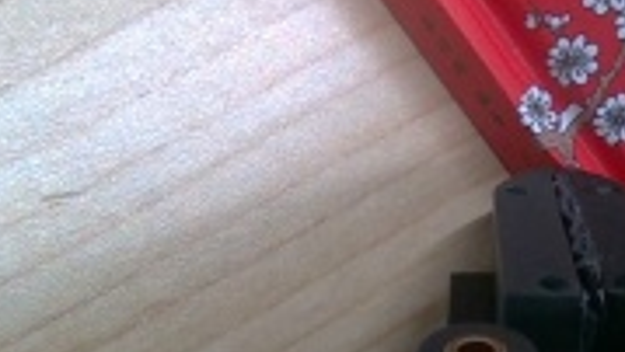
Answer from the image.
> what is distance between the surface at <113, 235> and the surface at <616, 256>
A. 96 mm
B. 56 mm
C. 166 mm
B
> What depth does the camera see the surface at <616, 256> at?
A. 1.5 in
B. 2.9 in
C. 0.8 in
B
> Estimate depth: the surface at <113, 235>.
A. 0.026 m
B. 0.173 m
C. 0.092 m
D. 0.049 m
C
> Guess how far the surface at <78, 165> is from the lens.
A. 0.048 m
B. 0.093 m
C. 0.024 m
B
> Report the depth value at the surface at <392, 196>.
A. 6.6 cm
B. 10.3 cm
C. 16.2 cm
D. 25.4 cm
B
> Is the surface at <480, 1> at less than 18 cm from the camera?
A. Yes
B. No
A
